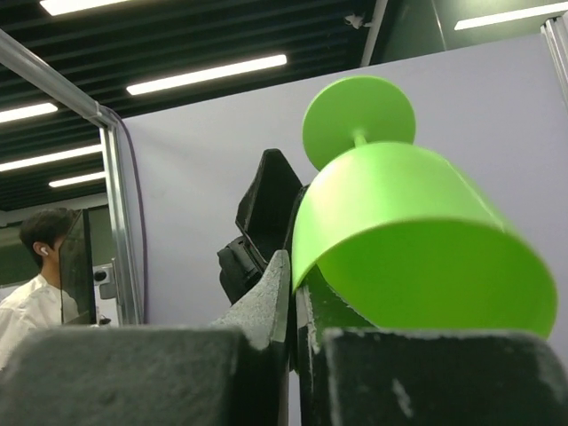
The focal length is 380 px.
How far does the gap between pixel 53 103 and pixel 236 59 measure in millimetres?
1397

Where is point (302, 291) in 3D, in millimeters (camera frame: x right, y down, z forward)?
(5, 21, 100)

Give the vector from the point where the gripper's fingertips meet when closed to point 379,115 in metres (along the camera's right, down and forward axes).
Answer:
(0.056, -0.078, 0.089)

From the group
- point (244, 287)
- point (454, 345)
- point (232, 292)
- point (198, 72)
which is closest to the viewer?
point (454, 345)

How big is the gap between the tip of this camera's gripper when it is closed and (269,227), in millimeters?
186

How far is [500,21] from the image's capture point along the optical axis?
4.209 feet

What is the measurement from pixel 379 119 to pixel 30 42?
8.534ft

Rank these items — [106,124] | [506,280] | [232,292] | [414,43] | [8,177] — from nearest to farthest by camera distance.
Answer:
[506,280], [232,292], [106,124], [414,43], [8,177]

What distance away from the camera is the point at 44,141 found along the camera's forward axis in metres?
3.421

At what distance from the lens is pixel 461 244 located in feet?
0.475

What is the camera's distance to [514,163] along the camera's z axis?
2.619 feet

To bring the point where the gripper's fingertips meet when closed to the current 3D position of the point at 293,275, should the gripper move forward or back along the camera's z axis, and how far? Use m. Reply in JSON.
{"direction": "back", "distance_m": 0.035}

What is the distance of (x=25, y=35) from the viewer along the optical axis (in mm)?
2136

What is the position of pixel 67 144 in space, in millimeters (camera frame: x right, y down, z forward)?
(-1962, -625, 3545)

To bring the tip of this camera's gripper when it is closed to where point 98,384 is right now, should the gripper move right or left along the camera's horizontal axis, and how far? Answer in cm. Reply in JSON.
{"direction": "left", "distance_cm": 1.9}

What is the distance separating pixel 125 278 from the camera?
0.803 meters

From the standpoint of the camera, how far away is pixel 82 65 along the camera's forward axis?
2460 mm

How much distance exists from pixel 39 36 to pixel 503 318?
2.676m

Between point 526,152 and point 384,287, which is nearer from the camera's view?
point 384,287

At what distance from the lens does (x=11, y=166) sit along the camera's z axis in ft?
12.165

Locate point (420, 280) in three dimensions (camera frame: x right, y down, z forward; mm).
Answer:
(56, 28, 154)

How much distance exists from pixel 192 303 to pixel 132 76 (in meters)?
2.298

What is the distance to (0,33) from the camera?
1.881 ft

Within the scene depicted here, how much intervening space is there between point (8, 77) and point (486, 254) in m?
3.199

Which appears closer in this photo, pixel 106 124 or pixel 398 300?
pixel 398 300

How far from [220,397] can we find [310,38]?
2815 millimetres
